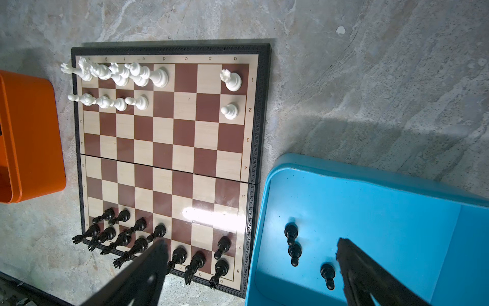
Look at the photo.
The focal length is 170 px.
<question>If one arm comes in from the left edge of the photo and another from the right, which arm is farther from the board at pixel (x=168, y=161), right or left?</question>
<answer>right</answer>
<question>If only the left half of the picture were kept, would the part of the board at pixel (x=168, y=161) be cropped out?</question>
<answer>no</answer>
